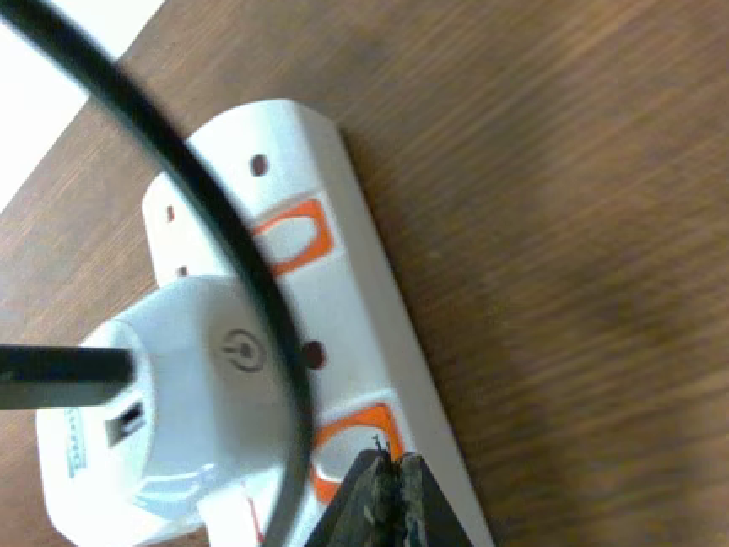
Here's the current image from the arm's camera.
Q: Checking: how far is the spot at pixel (510, 503) from my camera right now?
[A] 24 cm
[B] 13 cm
A: B
Q: What's the length of the vector from the spot at pixel (289, 112) to the spot at pixel (336, 9), in cm? Roughly is fine.
A: 5 cm
Q: What's the depth of the spot at pixel (9, 449) in this frame?
[A] 58 cm
[B] 32 cm
A: B
Q: Could you estimate how far the spot at pixel (336, 9) is from the camera?
[A] 12 cm
[B] 19 cm
A: B
Q: Let me know the depth of the spot at pixel (360, 417).
[A] 12 cm
[B] 22 cm
A: A
Q: Does the camera see the spot at pixel (637, 308) at a greater distance than the spot at pixel (289, 112)?
[A] No
[B] Yes
A: A
Q: How much distance separates the camera from the spot at pixel (596, 129)?
[A] 13 cm
[B] 6 cm
A: A
